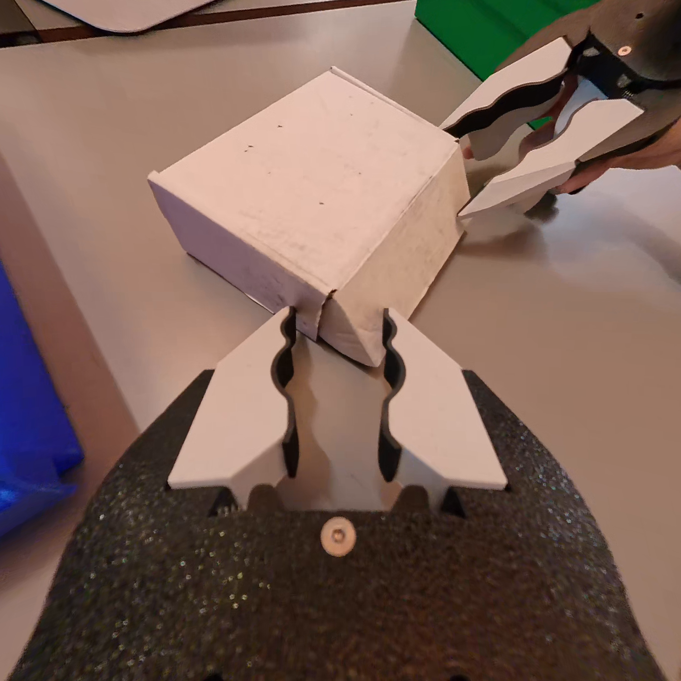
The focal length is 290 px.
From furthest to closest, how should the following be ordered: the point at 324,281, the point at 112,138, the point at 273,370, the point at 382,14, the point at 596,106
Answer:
the point at 382,14, the point at 112,138, the point at 596,106, the point at 324,281, the point at 273,370

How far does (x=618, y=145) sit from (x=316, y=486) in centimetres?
24.5

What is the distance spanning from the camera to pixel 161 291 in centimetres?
16.9

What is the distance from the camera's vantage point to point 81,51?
0.243 metres

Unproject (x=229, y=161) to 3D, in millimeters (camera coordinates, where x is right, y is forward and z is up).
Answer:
(-57, 147, 93)

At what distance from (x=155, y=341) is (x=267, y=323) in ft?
0.270

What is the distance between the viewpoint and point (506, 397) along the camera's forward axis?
0.178 metres

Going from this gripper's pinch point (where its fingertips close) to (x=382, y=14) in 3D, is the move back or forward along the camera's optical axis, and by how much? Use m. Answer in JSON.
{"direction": "forward", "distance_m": 0.220}

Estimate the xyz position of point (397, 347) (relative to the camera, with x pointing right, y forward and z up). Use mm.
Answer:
(21, 105, -2)

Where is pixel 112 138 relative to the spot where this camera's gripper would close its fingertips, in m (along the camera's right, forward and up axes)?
(-0.168, 0.057, 0.134)

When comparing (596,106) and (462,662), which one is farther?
(596,106)

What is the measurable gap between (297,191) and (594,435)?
8.89 inches

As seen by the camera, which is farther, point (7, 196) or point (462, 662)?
point (7, 196)

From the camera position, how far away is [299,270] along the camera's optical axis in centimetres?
12.7

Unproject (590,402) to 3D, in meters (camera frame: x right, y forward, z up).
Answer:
(0.163, 0.186, -0.040)

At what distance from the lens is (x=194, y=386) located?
8.7 cm

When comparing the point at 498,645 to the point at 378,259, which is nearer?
the point at 498,645

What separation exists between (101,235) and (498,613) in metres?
0.242

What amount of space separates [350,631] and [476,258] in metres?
0.235

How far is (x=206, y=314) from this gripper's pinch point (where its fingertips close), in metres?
0.080

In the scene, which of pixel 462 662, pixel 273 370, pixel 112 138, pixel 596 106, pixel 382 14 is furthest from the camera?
pixel 382 14

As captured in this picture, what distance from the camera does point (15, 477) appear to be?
0.082 metres

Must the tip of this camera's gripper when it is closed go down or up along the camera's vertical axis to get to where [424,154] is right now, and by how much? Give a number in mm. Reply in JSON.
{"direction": "up", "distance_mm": 97}

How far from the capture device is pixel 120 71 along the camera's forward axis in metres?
0.242

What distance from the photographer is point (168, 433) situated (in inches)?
2.86

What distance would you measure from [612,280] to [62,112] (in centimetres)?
45.0

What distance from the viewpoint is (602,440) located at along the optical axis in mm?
176
